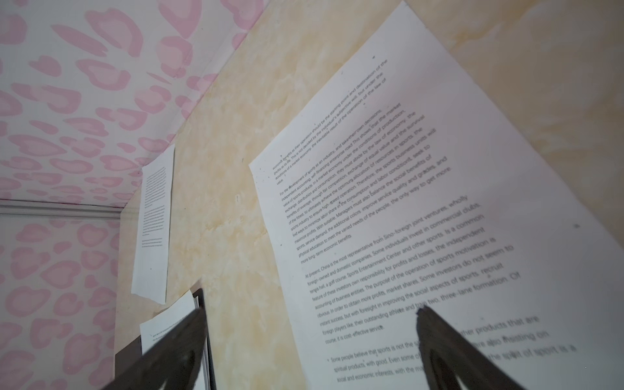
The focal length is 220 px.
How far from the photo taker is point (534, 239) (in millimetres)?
112

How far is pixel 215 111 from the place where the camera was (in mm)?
357

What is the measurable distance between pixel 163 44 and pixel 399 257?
17.08 inches

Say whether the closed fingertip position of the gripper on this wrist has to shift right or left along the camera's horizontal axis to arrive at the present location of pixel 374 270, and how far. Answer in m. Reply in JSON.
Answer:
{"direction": "right", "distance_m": 0.049}

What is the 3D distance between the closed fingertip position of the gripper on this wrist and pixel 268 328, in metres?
0.160

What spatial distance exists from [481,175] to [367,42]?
5.40 inches

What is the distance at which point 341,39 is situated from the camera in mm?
206

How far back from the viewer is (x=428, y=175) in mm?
147

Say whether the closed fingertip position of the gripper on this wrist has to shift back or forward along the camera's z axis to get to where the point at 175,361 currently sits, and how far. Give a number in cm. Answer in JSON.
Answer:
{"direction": "back", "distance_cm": 2.2}

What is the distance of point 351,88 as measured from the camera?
192 millimetres

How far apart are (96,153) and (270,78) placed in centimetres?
51.1

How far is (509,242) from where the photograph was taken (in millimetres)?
118

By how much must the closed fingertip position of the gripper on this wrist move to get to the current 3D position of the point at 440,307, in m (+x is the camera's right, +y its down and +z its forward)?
(0.081, 0.014, 0.040)

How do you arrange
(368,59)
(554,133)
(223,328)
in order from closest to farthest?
(554,133), (368,59), (223,328)

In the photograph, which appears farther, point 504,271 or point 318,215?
point 318,215

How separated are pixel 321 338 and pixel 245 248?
130 millimetres

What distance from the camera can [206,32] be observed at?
1.110 ft

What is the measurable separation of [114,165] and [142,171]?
5.9cm

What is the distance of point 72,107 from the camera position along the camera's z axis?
1.309 feet

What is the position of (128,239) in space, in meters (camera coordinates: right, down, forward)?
(-0.510, 0.114, 0.613)

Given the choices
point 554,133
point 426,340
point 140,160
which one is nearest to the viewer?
point 426,340

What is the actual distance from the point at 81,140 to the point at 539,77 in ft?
2.314

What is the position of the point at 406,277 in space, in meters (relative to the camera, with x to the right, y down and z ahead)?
(0.065, 0.052, 0.148)

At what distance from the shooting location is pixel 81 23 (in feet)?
0.974

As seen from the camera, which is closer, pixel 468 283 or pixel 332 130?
pixel 468 283

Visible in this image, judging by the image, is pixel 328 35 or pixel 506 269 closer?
pixel 506 269

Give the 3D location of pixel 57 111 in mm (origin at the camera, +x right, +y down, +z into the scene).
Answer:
(-462, -144, 398)
